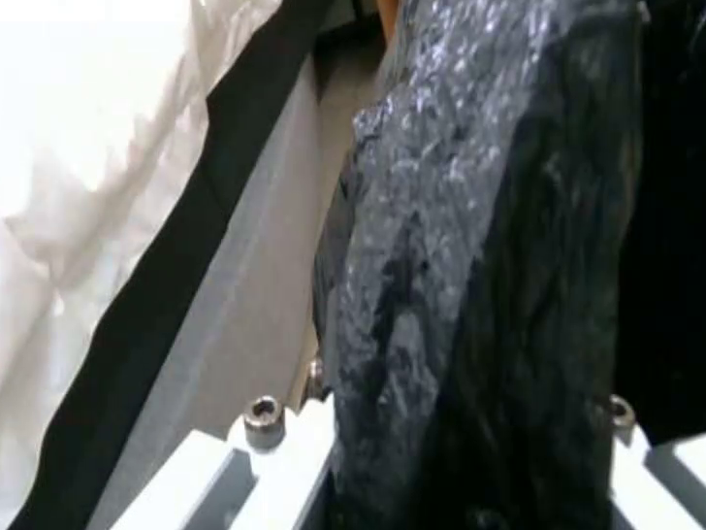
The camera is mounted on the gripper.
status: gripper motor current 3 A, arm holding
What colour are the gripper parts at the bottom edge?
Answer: They're white with some grey.
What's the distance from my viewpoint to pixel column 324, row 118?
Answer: 1.175 m.
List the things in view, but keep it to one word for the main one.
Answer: Plastic
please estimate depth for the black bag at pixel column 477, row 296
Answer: 0.060 m.
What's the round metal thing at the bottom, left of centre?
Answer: It's a socket-head bolt on the gripper.
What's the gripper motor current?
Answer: 3 A
